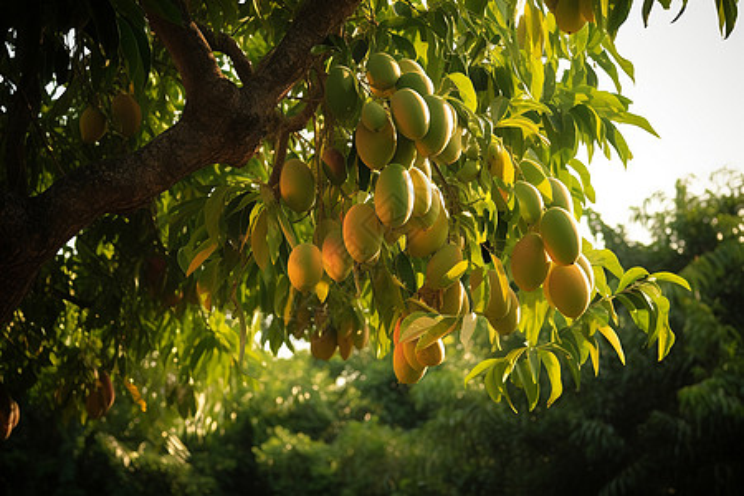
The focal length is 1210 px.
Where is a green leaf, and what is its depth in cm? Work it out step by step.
Position in the image: (553, 374)
Opposite edges: (548, 351), (556, 399)
Apparent size = √((556 − 548)² + (399 − 351)²) = 49 px
Physical size ≈ 9.4 cm
Depth = focal length × physical size ÷ apparent size = 1210 × 9.4 ÷ 49 = 232.1 cm
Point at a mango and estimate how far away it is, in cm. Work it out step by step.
Position in the image: (394, 195)
Opposite edges: (392, 227), (395, 164)
Apparent size = √((395 − 392)² + (227 − 164)²) = 63 px
Physical size ≈ 10.0 cm
Depth = focal length × physical size ÷ apparent size = 1210 × 10.0 ÷ 63 = 192.1 cm
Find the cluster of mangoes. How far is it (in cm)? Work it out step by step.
Position in the image: (551, 248)
Opposite edges: (528, 162), (571, 318)
Apparent size = √((571 − 528)² + (318 − 162)²) = 162 px
Physical size ≈ 27.5 cm
Depth = focal length × physical size ÷ apparent size = 1210 × 27.5 ÷ 162 = 205.4 cm
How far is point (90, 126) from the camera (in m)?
3.04
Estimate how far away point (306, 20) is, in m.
2.36
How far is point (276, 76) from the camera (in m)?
2.37
